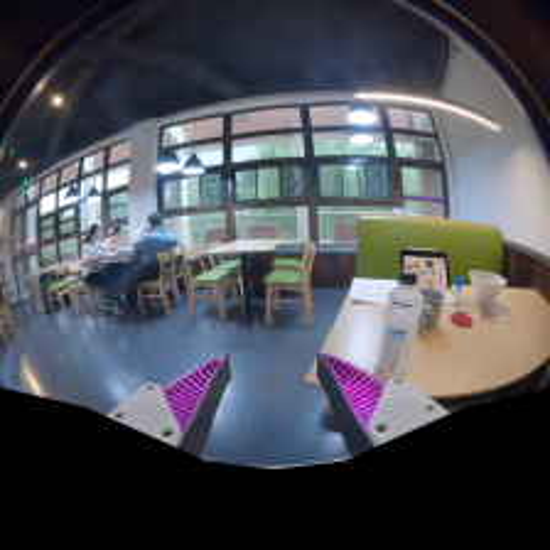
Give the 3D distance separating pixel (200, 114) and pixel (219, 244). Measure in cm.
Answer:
233.4 centimetres
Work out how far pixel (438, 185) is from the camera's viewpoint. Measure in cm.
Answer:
245.5 centimetres
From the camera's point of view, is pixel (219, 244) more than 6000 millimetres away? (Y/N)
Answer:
N
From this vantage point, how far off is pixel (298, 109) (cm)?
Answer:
271.5 centimetres
